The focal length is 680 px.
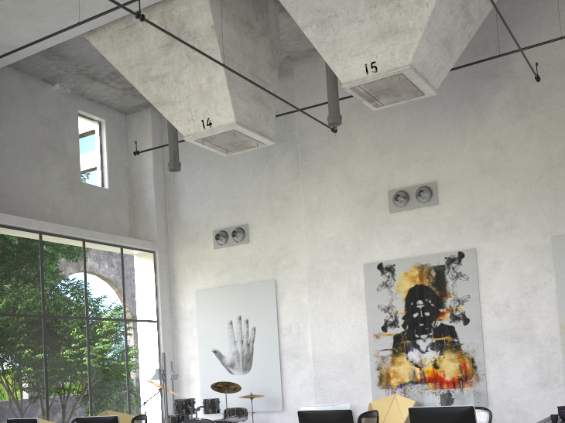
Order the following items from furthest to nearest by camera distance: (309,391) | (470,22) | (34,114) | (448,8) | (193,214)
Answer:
(193,214) > (34,114) > (309,391) > (470,22) > (448,8)

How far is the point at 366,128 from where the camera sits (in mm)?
14603

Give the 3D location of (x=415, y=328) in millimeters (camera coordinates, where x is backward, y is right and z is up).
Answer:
(-13227, 2631, -2295)

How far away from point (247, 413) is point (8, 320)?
17918 millimetres

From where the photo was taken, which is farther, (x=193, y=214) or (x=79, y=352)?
(x=79, y=352)

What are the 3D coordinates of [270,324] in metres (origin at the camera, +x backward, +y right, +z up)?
(-15.52, -0.28, -2.59)

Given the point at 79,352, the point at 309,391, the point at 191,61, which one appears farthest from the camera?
the point at 79,352

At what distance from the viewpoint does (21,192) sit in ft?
49.2

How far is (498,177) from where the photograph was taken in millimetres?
12931

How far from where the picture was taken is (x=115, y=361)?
34.8 meters

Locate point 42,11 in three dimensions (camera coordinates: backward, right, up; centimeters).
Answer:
(-1193, -389, 318)

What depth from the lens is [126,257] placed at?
1846 inches

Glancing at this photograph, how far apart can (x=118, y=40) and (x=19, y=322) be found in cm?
2010

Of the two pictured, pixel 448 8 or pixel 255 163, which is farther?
pixel 255 163

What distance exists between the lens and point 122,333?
36.2m

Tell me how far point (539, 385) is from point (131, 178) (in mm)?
11219

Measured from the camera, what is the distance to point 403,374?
13.2 m

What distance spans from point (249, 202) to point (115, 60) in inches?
198

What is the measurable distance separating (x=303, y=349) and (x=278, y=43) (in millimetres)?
6376

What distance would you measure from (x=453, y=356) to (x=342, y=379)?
2.46 metres

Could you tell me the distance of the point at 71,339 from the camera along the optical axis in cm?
3189

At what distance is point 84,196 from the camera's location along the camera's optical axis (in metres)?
16.5
